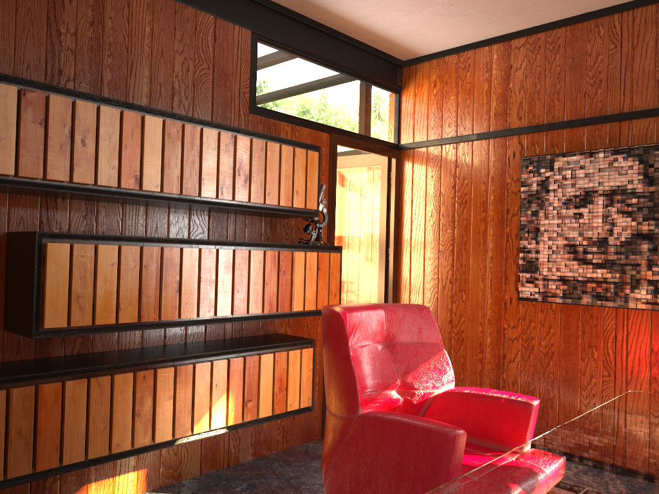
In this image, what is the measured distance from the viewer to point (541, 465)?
1.42 metres

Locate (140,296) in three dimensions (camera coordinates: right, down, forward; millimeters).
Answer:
(-776, 202, 2346)

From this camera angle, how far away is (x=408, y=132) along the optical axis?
4110 millimetres

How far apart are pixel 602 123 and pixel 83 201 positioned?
274 cm

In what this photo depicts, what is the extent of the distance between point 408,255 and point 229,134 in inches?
73.0

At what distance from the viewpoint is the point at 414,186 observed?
4066 mm

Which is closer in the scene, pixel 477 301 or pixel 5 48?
pixel 5 48

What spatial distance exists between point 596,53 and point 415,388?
2.26 m

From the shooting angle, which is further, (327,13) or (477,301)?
(477,301)

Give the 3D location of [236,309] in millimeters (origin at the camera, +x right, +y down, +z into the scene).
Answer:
(-439, 293, 2693)

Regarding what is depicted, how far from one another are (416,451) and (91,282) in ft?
4.45

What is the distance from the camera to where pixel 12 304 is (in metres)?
2.20

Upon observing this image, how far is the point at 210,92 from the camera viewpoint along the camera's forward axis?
2.96 m

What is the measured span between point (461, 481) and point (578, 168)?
241 cm

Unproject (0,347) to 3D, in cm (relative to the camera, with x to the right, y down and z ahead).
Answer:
(-129, 40, 225)

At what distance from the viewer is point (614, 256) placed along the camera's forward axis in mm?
3075

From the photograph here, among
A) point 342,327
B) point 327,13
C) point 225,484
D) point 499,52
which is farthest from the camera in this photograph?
point 499,52

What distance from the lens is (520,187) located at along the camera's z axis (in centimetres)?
346

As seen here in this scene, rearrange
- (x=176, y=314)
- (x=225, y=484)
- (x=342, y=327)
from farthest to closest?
(x=225, y=484) → (x=176, y=314) → (x=342, y=327)

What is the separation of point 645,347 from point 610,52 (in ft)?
5.35

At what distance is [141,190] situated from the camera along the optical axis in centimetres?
237

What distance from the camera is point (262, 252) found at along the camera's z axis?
9.21 feet
